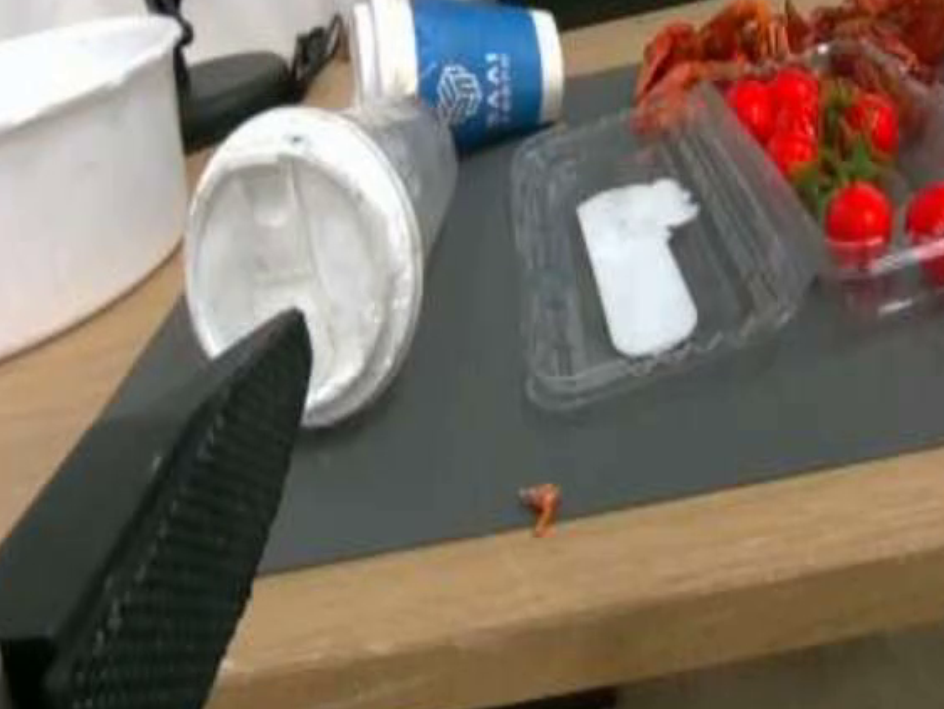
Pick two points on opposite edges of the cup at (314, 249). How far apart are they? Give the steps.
Real span ≈ 8.4 cm
Edge pixels: (190, 216), (421, 279)
Span in pixels = √((421 − 190)² + (279 − 216)²) = 239 px
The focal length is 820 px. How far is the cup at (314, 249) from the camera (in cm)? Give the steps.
Depth = focal length × real span / span in pixels = 820 × 8.4 / 239 = 28.8 cm
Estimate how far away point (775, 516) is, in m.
0.24
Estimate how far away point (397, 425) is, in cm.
30.7
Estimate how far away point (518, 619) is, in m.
0.23
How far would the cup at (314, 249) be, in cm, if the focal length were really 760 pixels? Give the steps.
Depth = focal length × real span / span in pixels = 760 × 8.4 / 239 = 26.7 cm
